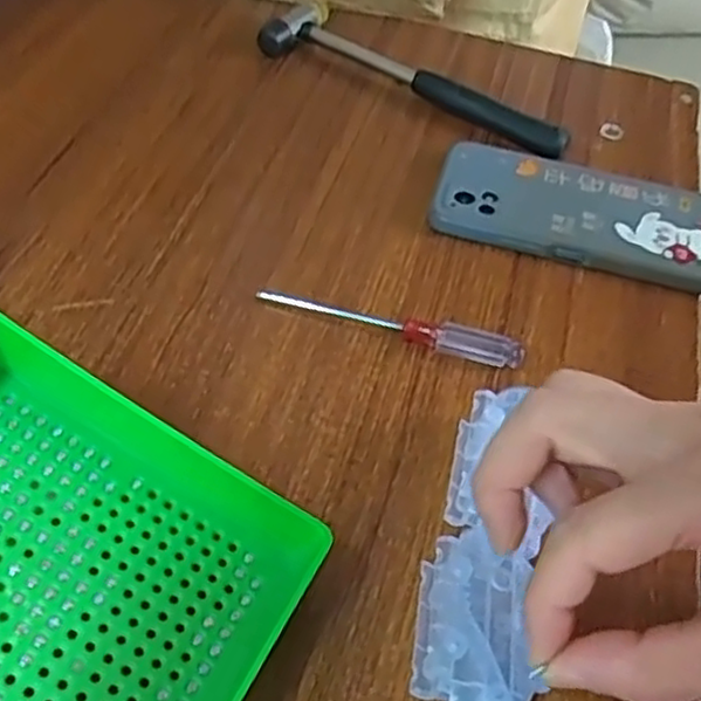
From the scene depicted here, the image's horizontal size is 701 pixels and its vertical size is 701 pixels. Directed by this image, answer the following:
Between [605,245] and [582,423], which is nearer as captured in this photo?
[582,423]

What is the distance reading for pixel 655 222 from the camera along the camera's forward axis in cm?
43.5

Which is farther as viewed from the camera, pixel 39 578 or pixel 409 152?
pixel 409 152

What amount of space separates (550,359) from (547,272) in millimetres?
62

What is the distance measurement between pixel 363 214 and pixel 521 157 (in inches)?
4.00

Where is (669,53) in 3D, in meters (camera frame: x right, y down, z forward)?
(0.773, -0.717, 2.000)

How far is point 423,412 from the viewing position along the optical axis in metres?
0.352

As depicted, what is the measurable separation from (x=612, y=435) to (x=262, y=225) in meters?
0.254

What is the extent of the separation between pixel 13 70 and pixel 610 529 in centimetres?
45.0

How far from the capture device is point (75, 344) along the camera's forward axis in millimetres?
358

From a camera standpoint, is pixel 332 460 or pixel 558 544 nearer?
pixel 558 544

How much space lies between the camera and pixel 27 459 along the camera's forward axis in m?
0.272

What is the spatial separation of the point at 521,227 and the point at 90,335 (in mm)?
229

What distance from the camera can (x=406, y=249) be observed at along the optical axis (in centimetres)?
42.7

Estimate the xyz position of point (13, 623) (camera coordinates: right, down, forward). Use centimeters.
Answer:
(-10.8, 8.7, 24.0)

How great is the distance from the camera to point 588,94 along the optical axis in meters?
0.539

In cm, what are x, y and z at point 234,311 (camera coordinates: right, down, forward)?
(-5.7, -1.9, 38.1)

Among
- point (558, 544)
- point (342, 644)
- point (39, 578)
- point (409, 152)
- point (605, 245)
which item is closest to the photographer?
point (558, 544)

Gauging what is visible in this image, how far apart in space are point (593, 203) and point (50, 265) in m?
0.290

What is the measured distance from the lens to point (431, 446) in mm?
340

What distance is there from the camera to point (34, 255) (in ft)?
1.282

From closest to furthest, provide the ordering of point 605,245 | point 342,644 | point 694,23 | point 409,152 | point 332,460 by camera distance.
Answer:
point 342,644 → point 332,460 → point 605,245 → point 409,152 → point 694,23

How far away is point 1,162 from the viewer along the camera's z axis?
0.436 metres
